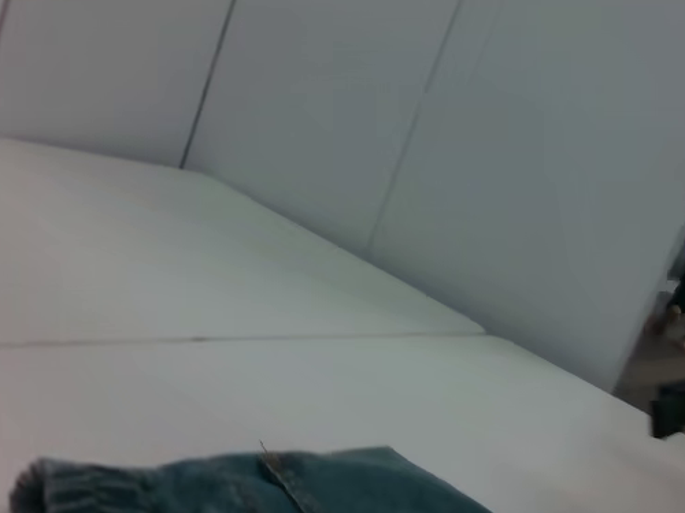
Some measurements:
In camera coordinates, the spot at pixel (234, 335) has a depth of 65.9 centimeters.
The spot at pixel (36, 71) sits 104.4 centimeters from the camera.
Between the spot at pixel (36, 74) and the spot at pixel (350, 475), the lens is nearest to the spot at pixel (350, 475).
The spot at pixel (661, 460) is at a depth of 73.5 centimeters.
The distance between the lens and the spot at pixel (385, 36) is 109.1 centimeters.
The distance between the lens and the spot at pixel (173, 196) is 107.1 centimeters.
